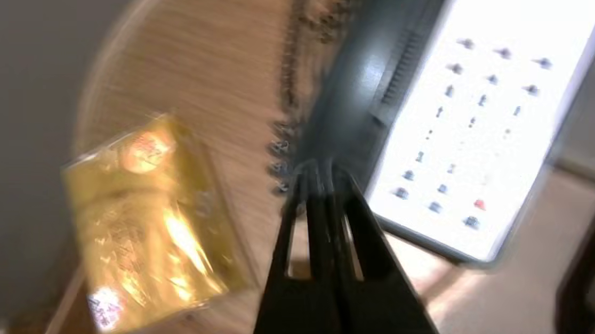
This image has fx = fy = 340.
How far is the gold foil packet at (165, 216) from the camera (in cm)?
25.5
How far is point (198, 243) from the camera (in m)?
0.249
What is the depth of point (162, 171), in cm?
26.0
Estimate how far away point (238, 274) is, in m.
0.262
